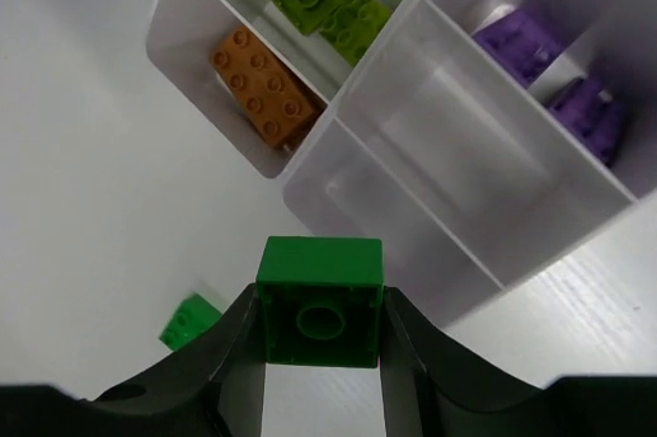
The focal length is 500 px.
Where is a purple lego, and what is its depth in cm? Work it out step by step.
Location: (515, 40)
Edge pixels: (495, 21), (545, 69)
Span in pixels = √((545 - 495)² + (69 - 21)²) = 69 px
Real span ≈ 3.3 cm
Depth = focal length · real span / span in pixels = 500 · 3.3 / 69 = 23.9 cm
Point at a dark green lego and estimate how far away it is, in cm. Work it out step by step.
Location: (195, 316)
Edge pixels: (166, 345), (207, 304)
Span in pixels = √((207 - 166)² + (345 - 304)²) = 58 px
Real span ≈ 3.6 cm
Depth = focal length · real span / span in pixels = 500 · 3.6 / 58 = 31.0 cm
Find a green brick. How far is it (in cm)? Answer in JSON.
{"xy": [356, 23], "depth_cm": 25.3}
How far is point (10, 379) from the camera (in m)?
0.368
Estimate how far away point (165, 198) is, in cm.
31.7
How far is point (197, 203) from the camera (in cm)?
31.2
